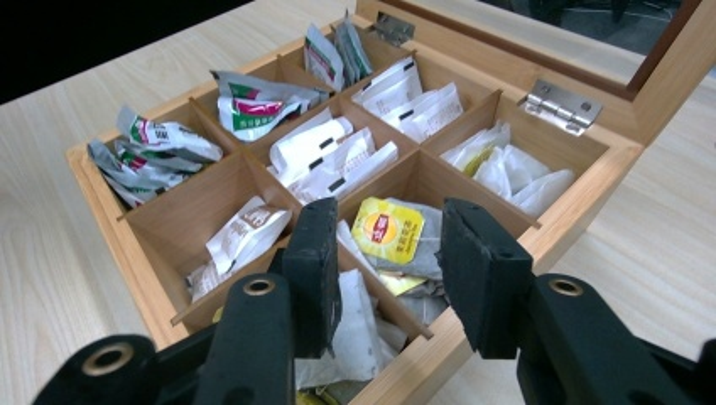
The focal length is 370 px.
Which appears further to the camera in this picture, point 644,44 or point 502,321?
point 644,44

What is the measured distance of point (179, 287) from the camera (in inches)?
7.75

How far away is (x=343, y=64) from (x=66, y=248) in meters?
0.240

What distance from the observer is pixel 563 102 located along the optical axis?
0.206 meters

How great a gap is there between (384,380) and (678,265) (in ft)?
0.686

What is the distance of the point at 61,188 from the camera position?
30.6cm

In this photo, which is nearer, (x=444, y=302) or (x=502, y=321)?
(x=502, y=321)

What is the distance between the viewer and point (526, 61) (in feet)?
0.703

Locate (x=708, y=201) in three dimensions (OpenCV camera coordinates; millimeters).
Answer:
(238, 0, 248)

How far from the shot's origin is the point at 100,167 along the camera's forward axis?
20.5 cm

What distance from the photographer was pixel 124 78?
40.9cm

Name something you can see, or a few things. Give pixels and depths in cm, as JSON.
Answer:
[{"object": "yellow tea bag", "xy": [389, 228], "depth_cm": 17.8}]

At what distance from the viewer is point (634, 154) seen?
18.0 centimetres

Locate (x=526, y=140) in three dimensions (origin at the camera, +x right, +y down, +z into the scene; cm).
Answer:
(10.2, -3.7, 22.1)

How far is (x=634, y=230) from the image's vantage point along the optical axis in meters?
0.238

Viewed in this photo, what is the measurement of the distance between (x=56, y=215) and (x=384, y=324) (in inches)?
11.22

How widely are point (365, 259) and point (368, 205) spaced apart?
1.05 inches
